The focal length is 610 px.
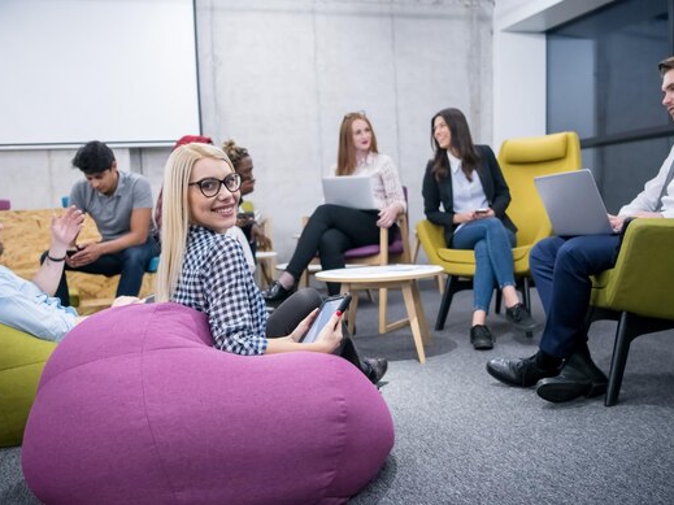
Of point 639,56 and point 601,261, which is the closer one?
point 601,261

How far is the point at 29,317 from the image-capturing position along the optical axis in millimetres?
1809

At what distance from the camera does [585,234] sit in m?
2.19

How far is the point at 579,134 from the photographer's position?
18.1 ft

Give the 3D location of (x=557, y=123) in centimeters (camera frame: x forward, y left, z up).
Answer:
(577, -211, 123)

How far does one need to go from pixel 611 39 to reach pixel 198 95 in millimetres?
3548

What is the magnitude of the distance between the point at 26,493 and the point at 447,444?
3.58 feet

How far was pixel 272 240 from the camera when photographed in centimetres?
542

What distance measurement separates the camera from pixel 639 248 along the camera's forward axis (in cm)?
181

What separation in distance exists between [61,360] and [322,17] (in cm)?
470

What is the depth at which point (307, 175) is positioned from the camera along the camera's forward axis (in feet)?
17.9

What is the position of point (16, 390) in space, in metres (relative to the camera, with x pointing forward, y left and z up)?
(1.75, 0.92, -0.39)

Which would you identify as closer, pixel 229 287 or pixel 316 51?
pixel 229 287

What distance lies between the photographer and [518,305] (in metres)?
2.91

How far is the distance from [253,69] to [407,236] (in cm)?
250

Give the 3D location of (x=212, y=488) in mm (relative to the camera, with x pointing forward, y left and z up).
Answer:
(1191, 243, -462)

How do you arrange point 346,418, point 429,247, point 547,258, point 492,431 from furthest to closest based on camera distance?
1. point 429,247
2. point 547,258
3. point 492,431
4. point 346,418

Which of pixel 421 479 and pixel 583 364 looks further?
pixel 583 364

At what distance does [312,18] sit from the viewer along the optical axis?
17.7ft

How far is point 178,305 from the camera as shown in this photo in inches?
58.0

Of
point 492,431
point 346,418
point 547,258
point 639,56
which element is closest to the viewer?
point 346,418

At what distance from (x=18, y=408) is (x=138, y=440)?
80 centimetres

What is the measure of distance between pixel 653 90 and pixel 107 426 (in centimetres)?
497
